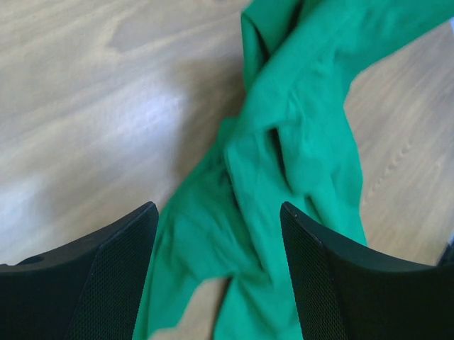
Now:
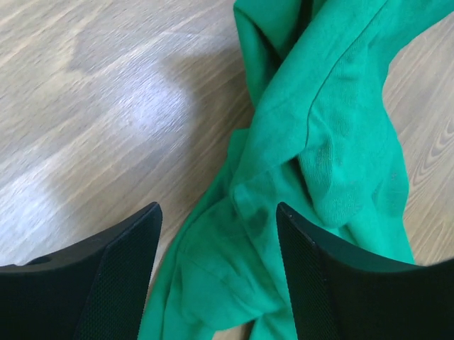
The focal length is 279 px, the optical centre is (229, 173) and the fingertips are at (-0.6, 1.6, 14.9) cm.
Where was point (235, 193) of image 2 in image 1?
[227, 151]
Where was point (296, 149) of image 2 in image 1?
[277, 117]
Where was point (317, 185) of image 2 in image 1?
[288, 151]
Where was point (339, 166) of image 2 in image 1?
[307, 140]
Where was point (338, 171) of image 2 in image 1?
[306, 145]
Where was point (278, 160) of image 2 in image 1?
[264, 124]
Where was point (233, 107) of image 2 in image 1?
[225, 102]
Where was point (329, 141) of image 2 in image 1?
[301, 118]
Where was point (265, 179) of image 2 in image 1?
[252, 141]
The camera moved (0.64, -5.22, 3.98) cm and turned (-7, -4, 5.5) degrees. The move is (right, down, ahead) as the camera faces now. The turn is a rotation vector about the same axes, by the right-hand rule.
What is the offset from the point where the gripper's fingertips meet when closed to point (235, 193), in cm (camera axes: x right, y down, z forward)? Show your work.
Match in image 1: (227, 151)
Lens distortion: small
Corrected for the turn = (227, 151) rotated by (7, 4, -5.5) degrees = (243, 116)
Disparity in y = 116 - 193 = -77 px
Pixels from centre = 116 - 173 = -57 px
Depth = (focal length * move down - pixels from centre * move ahead) / disparity = (279 * (-5.22) - (-57) * 3.98) / (-77) = (-1456.38 - (-226.86)) / (-77) = -1229.52 / (-77) = 16.0 cm
Right of the camera = (x - centre x) * depth / focal length = (235 - 229) * 16.0 / 279 = 0.3 cm
Down from the camera = (y - centre y) * depth / focal length = (193 - 173) * 16.0 / 279 = 1.1 cm
From the fingertips = (right, down, depth) - fingertips = (0.3, 1.1, 16.0) - (-0.6, 1.6, 14.9) = (0.9, -0.5, 1.1) cm
If I closed now, would that point be between the fingertips? maybe
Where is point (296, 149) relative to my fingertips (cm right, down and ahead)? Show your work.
Match in image 1: (277, 117)
Lens distortion: small
Corrected for the turn = (277, 117) rotated by (7, 4, -5.5) degrees = (292, 74)
Disparity in y = 74 - 149 = -75 px
Pixels from centre = 74 - 173 = -99 px
Depth = (focal length * move down - pixels from centre * move ahead) / disparity = (279 * (-5.22) - (-99) * 3.98) / (-75) = (-1456.38 - (-394.02)) / (-75) = -1062.36 / (-75) = 14.2 cm
Right of the camera = (x - centre x) * depth / focal length = (296 - 229) * 14.2 / 279 = 3.4 cm
Down from the camera = (y - centre y) * depth / focal length = (149 - 173) * 14.2 / 279 = -1.2 cm
From the fingertips = (right, down, depth) - fingertips = (3.4, -1.2, 14.2) - (-0.6, 1.6, 14.9) = (4.0, -2.8, -0.7) cm
If I closed now, would that point be between the fingertips? no
